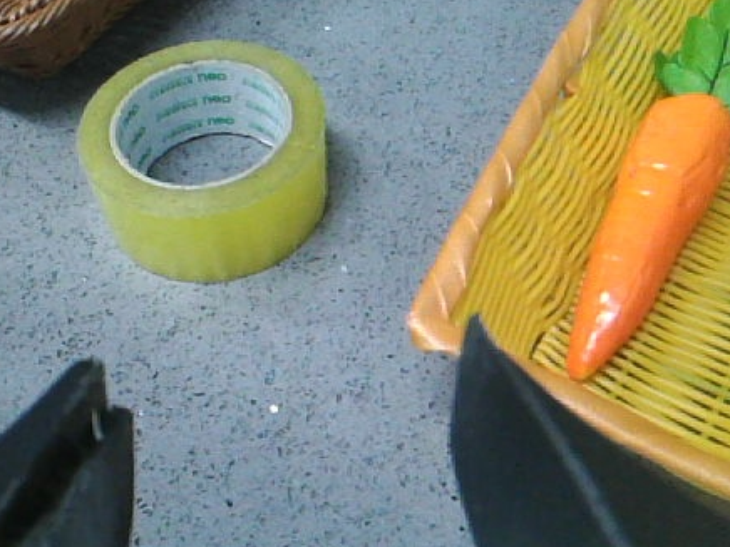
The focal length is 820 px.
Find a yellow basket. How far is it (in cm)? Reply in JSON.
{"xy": [704, 395], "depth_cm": 30.5}
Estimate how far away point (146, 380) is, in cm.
33.9
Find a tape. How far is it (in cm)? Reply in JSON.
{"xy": [231, 228], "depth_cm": 34.3}
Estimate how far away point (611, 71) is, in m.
0.373
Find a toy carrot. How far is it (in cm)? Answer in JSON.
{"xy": [673, 166], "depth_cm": 33.4}
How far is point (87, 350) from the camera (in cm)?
35.1
